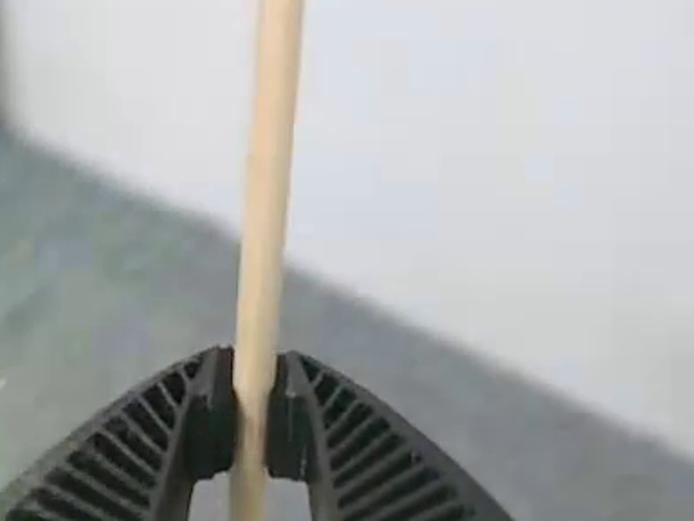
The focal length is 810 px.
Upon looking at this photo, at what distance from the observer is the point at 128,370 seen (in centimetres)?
45.8

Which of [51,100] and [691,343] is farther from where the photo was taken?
[51,100]

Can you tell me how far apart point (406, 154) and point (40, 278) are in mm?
237

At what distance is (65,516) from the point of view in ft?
0.295

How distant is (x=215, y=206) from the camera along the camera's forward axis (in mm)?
567

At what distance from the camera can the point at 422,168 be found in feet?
1.571

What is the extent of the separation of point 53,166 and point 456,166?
0.295m

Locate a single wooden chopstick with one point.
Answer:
(274, 49)

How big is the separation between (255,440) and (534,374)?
0.410 meters

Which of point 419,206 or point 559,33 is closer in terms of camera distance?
point 559,33

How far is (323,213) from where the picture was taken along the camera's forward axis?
0.531 meters

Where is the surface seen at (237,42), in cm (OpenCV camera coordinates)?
(-6.7, -13.2, 48.4)

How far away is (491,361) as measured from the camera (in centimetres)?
50.9

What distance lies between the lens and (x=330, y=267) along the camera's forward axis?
55.2 centimetres

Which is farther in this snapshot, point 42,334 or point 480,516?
point 42,334

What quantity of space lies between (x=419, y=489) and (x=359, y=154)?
405 mm

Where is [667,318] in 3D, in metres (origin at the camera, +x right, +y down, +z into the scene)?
(0.177, 0.031, 0.463)

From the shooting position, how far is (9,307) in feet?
1.568
